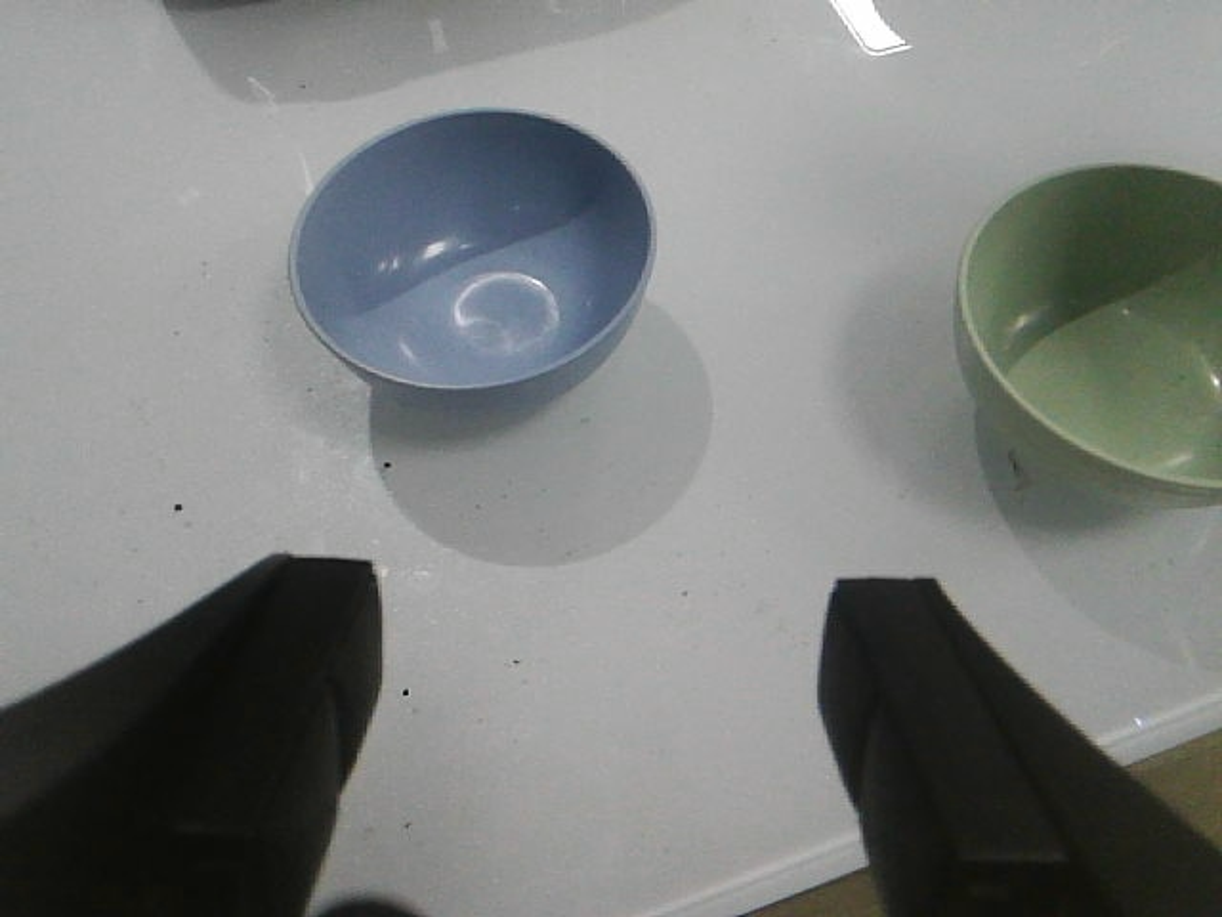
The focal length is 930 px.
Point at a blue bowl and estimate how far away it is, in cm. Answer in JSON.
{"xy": [472, 253], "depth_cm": 40.8}
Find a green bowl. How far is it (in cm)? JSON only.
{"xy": [1089, 316], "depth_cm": 36.7}
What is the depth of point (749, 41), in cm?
48.3
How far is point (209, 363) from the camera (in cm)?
39.4
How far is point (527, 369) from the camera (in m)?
0.378
